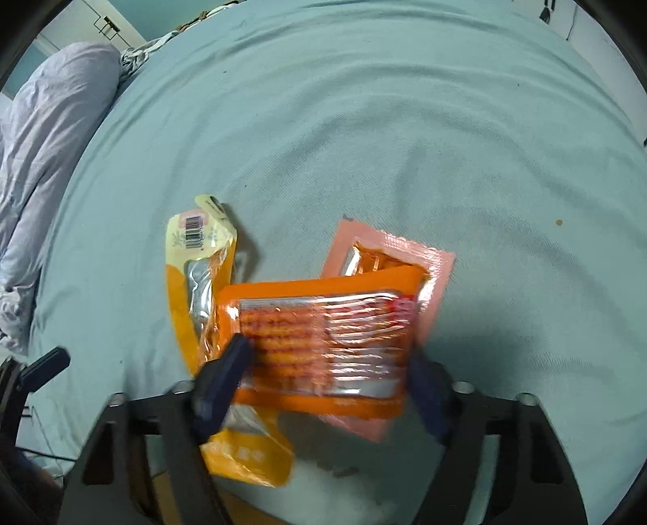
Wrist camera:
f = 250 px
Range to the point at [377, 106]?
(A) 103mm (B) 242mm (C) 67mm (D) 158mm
(D)
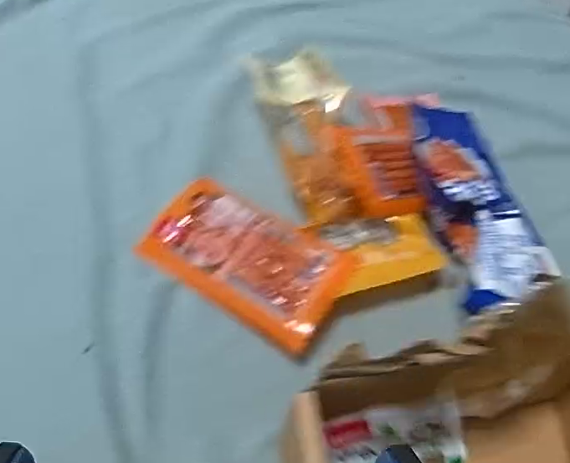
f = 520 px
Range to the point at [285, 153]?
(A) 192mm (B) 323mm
(B)
